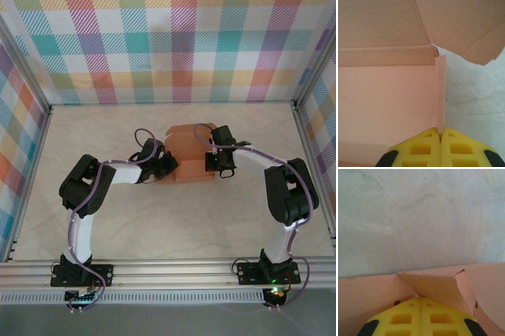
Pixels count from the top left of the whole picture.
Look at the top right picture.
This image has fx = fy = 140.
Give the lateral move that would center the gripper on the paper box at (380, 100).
2.2in to the left

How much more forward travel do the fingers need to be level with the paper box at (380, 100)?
1.5in

